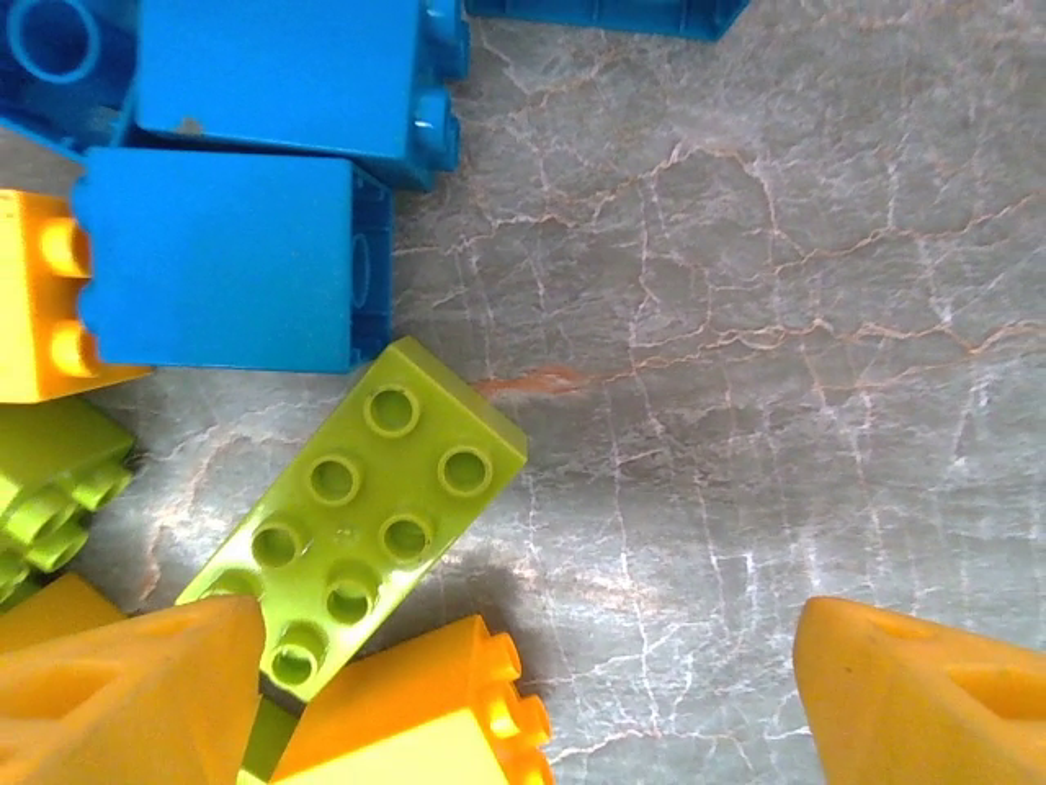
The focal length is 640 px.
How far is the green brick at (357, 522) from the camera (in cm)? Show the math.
Actual span ≈ 3.0 cm
Edges: (291, 465), (421, 576)
Apparent span = √((421 − 291)² + (576 − 465)²) = 171 px
Depth = focal length × actual span ÷ apparent span = 640 × 3.0 ÷ 171 = 11.2 cm
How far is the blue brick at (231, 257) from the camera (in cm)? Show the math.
Actual span ≈ 3.1 cm
Edges: (227, 366), (236, 154)
Apparent span = √((236 − 227)² + (366 − 154)²) = 212 px
Depth = focal length × actual span ÷ apparent span = 640 × 3.1 ÷ 212 = 9.4 cm
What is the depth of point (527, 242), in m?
0.12
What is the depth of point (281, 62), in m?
0.09
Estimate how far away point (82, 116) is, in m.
0.10
